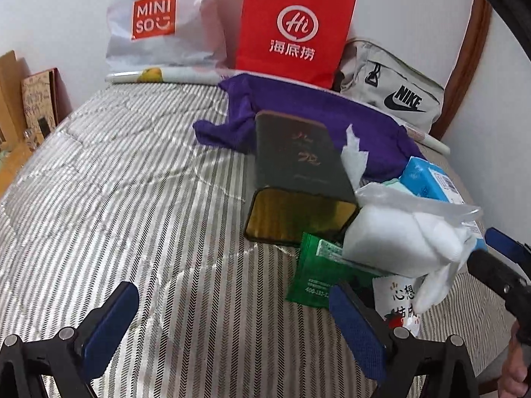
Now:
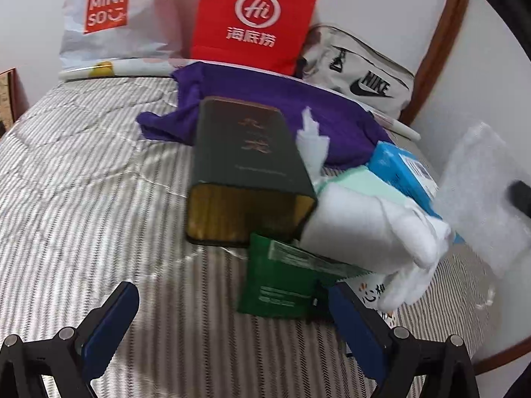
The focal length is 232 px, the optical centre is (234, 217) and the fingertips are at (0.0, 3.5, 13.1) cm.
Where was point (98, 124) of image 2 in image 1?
[153, 127]
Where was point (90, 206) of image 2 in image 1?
[152, 202]
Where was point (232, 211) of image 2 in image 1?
[284, 213]
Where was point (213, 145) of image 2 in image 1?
[269, 155]
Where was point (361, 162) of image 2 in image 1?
[395, 175]
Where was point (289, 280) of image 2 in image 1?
[332, 275]
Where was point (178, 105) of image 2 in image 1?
[228, 115]
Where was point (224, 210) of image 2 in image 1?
[277, 212]
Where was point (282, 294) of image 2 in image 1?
[325, 287]
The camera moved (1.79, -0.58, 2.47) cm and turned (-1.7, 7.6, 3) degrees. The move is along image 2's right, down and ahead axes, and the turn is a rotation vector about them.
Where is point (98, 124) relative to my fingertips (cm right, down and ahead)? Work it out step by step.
Same point in image 1: (153, 127)
Lens distortion: too large to triangulate
Depth ~ 23.5 cm
Right of the camera ~ -16.9 cm
Down from the camera ~ -11.6 cm
From the fingertips = (right, down, depth) - fingertips = (-16.9, -11.6, 23.5) - (0.0, 3.5, 13.1) = (-16.9, -15.1, 10.4) cm
Between the fingers? no
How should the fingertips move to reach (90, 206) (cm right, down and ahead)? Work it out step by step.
Same point in image 1: (152, 202)
Lens distortion: too large to triangulate
Depth ~ 16.5 cm
Right of the camera ~ -11.9 cm
Down from the camera ~ -0.9 cm
From the fingertips = (right, down, depth) - fingertips = (-11.9, -0.9, 16.5) - (0.0, 3.5, 13.1) = (-11.9, -4.4, 3.4) cm
Between the fingers? no
